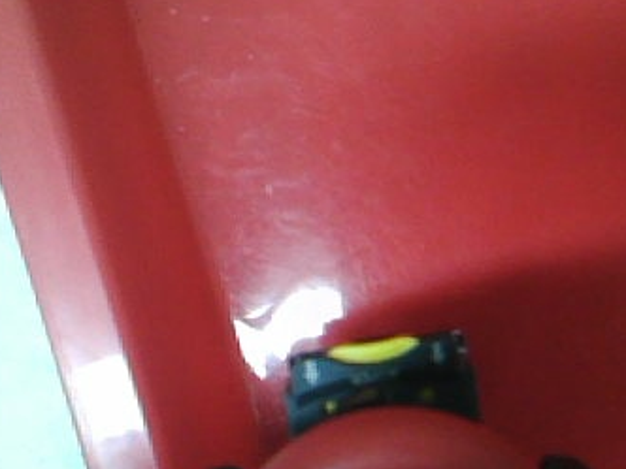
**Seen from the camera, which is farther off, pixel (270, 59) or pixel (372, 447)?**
pixel (270, 59)

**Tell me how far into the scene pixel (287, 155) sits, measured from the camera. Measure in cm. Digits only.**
18.7

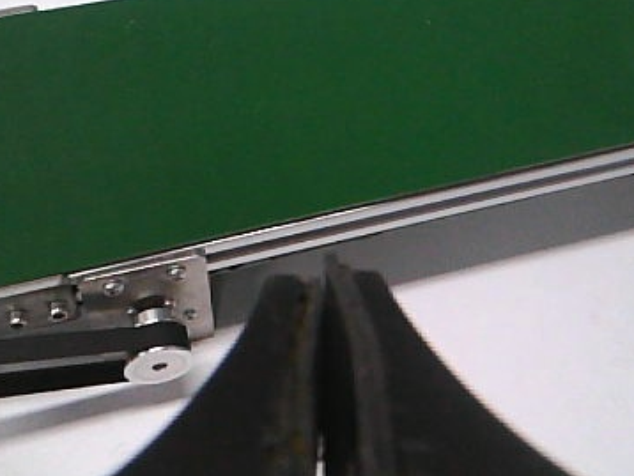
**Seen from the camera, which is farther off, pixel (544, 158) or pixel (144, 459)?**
pixel (544, 158)

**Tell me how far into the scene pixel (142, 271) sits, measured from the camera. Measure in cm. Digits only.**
33.8

